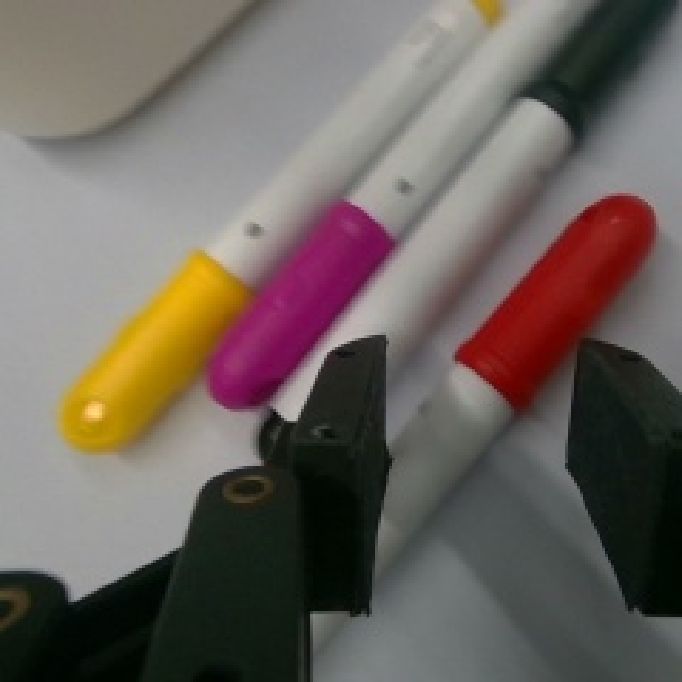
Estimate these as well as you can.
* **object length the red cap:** 4.5 cm
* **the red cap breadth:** 1.5 cm
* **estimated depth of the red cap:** 11.5 cm
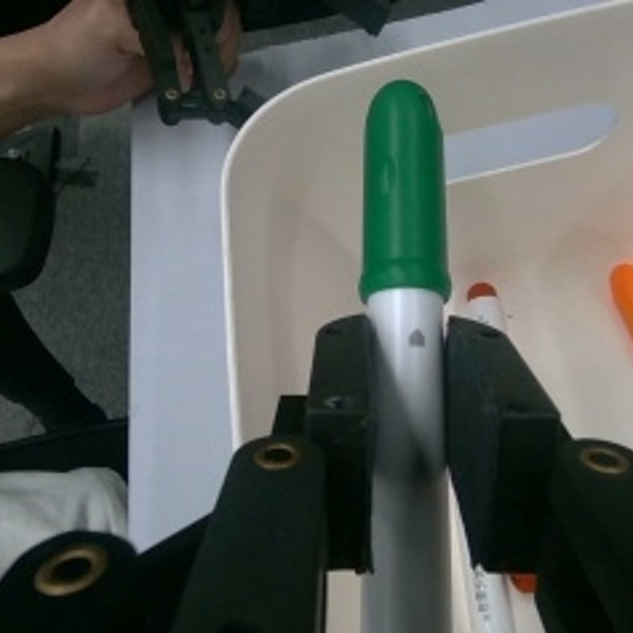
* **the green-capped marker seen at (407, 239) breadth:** 1.6 cm
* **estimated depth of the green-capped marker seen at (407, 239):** 11.0 cm
